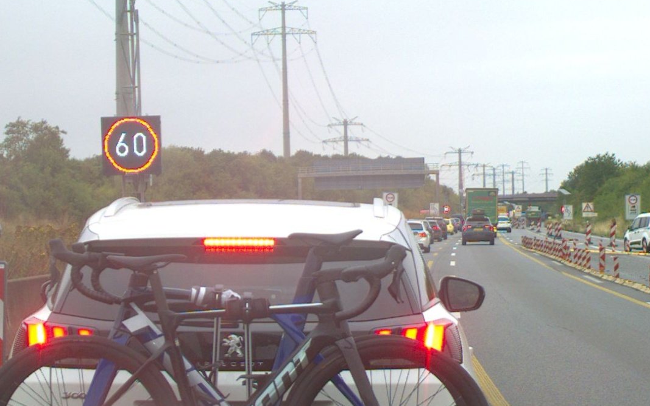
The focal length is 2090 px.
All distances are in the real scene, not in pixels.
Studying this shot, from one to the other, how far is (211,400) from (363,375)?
1.84ft

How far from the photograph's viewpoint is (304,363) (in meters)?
6.70

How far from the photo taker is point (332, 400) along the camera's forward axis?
21.6 ft

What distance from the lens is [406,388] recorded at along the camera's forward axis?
713cm

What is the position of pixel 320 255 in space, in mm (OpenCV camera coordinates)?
(-16, 186, 7360)

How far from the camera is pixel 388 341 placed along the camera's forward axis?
22.6 ft

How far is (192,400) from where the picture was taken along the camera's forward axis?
698 cm

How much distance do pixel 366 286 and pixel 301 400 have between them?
124 cm

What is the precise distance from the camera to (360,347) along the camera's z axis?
22.4ft

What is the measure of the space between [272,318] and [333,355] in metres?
0.22

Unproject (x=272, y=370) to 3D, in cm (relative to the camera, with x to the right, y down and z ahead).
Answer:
(-17, 52, 657)

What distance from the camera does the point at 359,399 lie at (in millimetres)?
6878

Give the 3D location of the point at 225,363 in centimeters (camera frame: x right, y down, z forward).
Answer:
(-33, 52, 682)

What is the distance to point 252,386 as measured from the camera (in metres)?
7.02

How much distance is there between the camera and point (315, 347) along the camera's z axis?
6.75 metres
